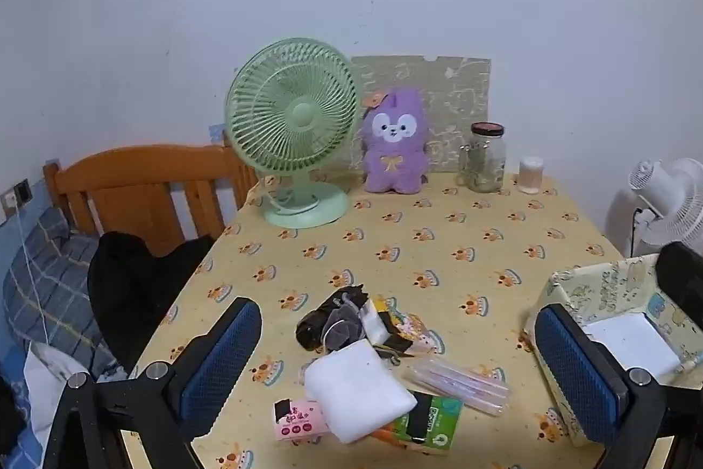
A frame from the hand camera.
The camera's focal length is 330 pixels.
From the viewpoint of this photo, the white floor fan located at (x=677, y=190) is 24.6 in away.
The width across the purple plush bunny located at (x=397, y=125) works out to 5.0 in.
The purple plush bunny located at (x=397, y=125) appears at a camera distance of 26.2 in.
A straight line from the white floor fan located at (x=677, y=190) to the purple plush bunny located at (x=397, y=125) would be 29.0 in long.
